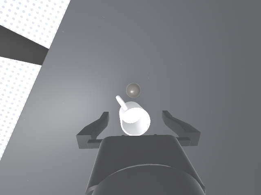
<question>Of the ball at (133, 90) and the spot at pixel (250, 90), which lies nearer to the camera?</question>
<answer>the ball at (133, 90)</answer>
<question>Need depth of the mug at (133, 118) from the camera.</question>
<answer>333 millimeters</answer>
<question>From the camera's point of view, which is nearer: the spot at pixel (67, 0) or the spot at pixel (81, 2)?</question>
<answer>the spot at pixel (81, 2)</answer>
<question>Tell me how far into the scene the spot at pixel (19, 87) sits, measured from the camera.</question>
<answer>1088 millimeters</answer>
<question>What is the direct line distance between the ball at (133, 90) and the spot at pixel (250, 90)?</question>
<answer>423 millimeters</answer>
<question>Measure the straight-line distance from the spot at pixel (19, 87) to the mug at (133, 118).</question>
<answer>1344 millimeters</answer>
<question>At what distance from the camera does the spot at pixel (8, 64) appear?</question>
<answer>1047 millimeters</answer>
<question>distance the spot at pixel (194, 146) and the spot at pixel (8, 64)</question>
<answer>1603 millimeters</answer>
